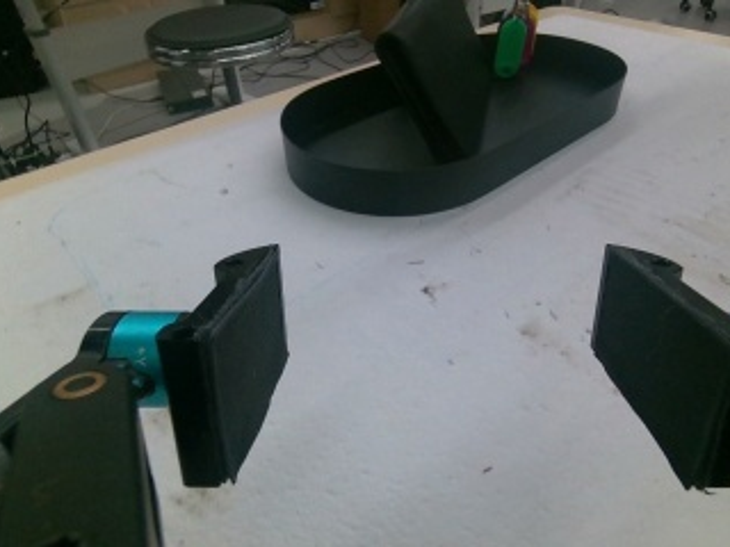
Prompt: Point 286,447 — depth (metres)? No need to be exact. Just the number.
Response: 0.18

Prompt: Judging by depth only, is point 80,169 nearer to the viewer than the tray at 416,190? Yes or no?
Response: no

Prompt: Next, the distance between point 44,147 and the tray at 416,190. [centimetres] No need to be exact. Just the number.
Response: 186

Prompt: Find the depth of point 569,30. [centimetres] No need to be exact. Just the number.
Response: 55

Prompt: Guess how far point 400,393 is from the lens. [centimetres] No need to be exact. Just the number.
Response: 19

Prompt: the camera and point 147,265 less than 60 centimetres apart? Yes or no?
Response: yes

